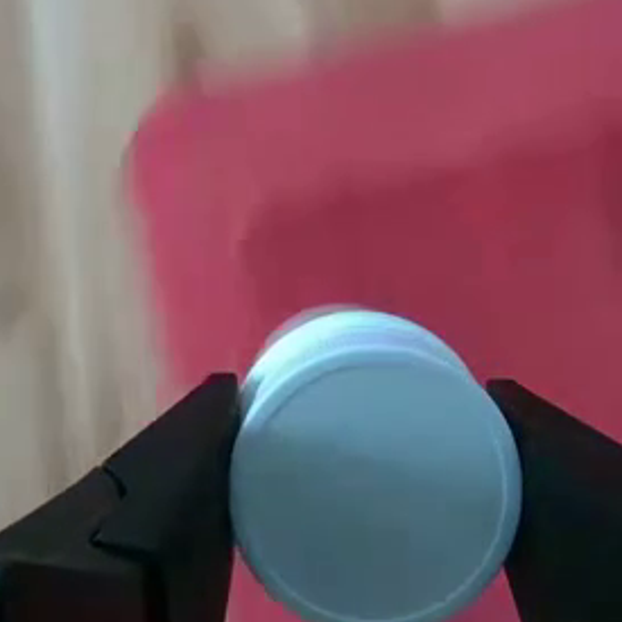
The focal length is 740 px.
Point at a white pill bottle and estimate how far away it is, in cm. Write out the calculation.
Pixel: (374, 471)
Opposite edges: (231, 472), (521, 472)
Size in the image = 521 - 231 = 290 px
Actual size ≈ 3.3 cm
Distance from the camera = focal length * actual size / size in the image = 740 * 3.3 / 290 = 8.4 cm
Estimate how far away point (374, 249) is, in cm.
21.2
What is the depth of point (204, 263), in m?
0.22
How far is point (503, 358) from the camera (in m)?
0.20
